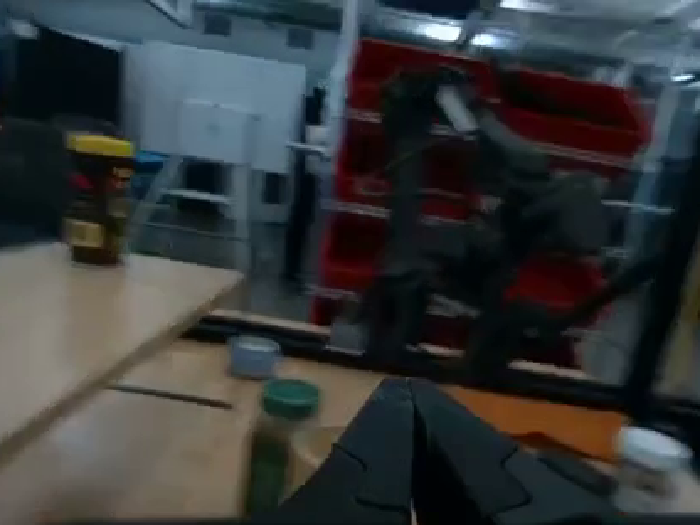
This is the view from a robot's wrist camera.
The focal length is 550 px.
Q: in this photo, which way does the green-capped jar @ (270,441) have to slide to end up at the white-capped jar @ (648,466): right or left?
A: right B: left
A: A
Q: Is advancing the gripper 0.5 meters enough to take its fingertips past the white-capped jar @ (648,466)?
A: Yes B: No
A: A
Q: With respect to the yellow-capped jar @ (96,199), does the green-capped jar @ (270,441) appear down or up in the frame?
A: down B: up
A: A
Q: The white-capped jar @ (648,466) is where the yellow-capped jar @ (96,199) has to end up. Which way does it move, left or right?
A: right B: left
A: A
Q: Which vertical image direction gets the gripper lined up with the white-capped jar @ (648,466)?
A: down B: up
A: A
